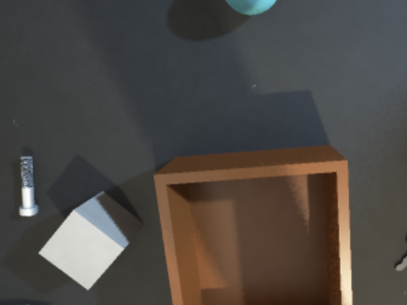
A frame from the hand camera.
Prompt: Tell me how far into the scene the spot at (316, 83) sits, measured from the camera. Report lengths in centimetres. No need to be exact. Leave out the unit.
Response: 24

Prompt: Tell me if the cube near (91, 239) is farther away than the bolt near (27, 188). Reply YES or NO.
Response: NO

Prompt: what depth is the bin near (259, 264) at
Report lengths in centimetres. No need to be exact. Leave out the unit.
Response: 28

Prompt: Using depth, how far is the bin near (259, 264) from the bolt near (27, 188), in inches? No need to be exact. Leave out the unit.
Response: 8

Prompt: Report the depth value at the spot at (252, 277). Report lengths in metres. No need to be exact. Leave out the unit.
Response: 0.28

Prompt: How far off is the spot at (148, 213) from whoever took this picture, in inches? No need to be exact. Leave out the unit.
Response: 11

